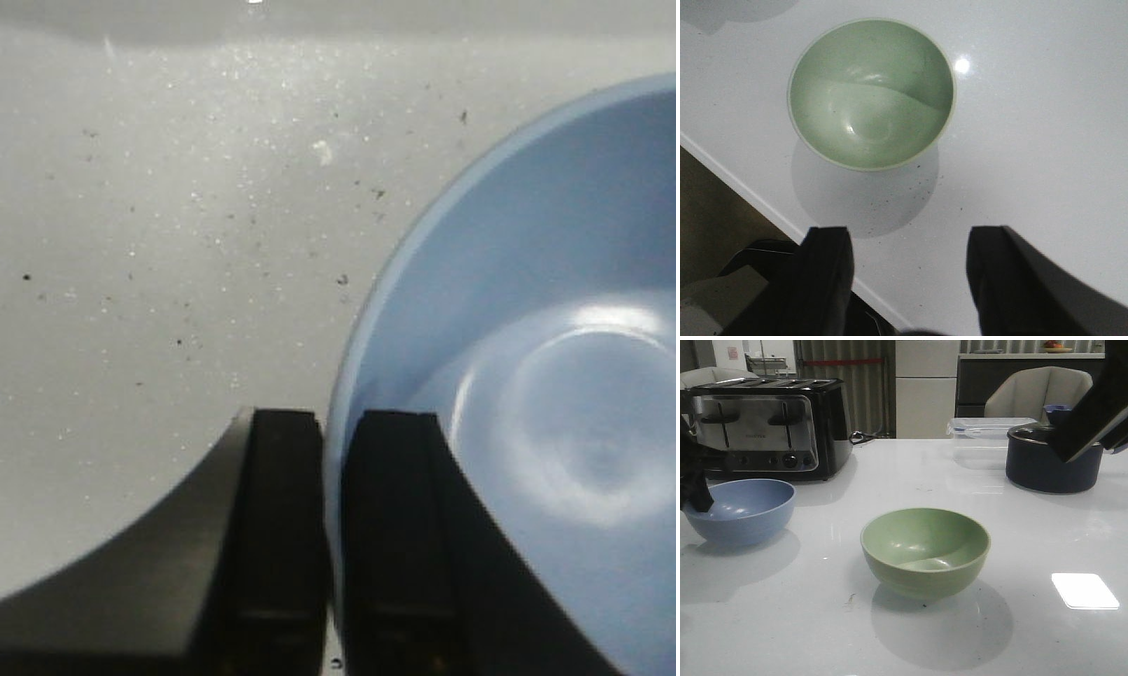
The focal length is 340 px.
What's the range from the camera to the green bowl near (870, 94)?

32.5 cm.

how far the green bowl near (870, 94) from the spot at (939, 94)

7.0 cm.

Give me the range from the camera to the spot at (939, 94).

29.2 cm.

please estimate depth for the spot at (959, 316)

28.9 cm.

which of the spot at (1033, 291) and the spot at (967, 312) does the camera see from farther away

The spot at (967, 312).

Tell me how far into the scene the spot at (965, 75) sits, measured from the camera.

35.1 cm.

